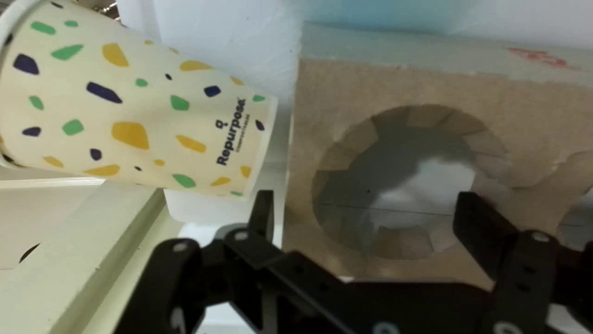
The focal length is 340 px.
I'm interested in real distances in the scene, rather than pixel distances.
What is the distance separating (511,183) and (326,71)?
0.300 feet

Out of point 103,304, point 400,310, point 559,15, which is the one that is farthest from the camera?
point 103,304

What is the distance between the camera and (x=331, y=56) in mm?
115

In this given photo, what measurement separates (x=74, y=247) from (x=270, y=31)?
0.282m

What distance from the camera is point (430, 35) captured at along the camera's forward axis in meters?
0.183

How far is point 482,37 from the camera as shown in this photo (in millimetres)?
184

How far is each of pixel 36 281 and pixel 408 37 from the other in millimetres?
343

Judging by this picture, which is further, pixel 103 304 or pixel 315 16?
pixel 103 304

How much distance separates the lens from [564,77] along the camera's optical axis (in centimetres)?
12.1

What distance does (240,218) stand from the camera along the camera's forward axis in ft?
0.824

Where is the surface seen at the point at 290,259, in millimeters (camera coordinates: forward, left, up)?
(95, 2, -26)

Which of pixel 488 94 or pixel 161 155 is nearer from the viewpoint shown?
pixel 488 94

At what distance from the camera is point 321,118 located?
0.126 metres

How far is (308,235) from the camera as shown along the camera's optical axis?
6.28 inches

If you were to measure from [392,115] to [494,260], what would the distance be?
67 mm

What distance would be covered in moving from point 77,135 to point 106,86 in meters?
0.023

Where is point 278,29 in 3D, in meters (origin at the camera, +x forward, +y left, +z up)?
(0.183, 0.010, 0.075)

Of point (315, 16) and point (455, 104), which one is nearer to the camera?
point (455, 104)

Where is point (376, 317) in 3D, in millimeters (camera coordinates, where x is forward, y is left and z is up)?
(72, -17, -32)

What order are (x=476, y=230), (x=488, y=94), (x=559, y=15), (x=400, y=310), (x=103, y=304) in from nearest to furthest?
(x=400, y=310)
(x=488, y=94)
(x=476, y=230)
(x=559, y=15)
(x=103, y=304)

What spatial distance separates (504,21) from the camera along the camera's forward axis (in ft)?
0.589

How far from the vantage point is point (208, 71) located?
16.2 centimetres

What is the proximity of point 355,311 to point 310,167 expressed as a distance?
2.84 inches
